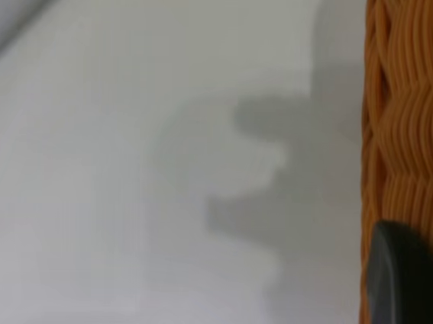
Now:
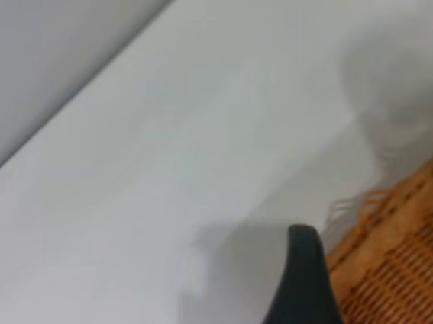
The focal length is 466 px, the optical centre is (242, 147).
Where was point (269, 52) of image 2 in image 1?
out of view
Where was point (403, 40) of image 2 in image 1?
out of view
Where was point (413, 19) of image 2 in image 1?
out of view
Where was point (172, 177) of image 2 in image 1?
[262, 11]
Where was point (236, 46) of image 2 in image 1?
out of view
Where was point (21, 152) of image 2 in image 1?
out of view
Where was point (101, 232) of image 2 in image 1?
[177, 83]
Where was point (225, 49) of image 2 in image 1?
out of view
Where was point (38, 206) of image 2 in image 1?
[99, 52]
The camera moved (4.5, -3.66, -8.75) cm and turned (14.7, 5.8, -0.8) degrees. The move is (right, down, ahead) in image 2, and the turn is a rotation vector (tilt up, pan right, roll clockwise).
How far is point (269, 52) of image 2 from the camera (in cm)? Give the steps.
In image 1: out of view, so can't triangulate
Estimated depth ≈ 45.4 cm
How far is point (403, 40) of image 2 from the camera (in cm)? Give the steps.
In image 1: out of view, so can't triangulate
Estimated depth ≈ 44.8 cm
